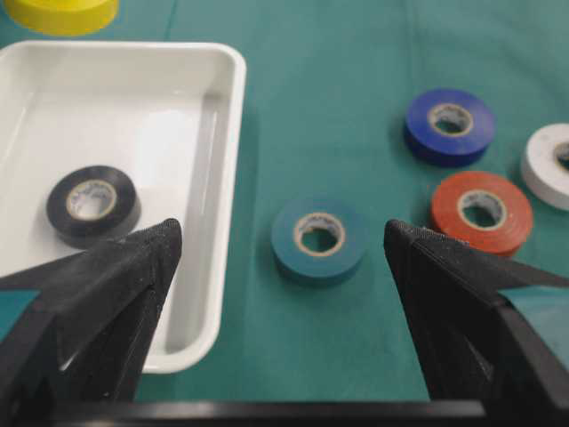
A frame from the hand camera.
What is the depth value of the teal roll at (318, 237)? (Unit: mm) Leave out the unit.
434

